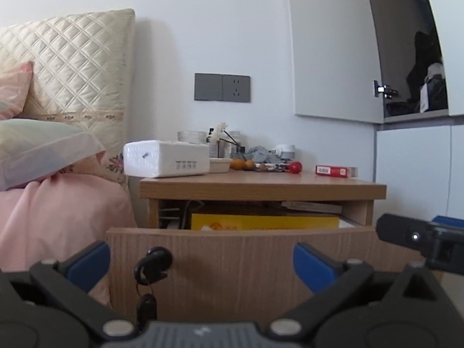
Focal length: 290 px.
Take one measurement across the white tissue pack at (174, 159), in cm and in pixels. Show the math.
Actual size ≈ 15.5 cm
Edges: (123, 159), (209, 159)
Apparent size = 209 - 123 = 86 px
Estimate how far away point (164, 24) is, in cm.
80.3
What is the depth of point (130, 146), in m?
0.466
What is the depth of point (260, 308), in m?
0.243
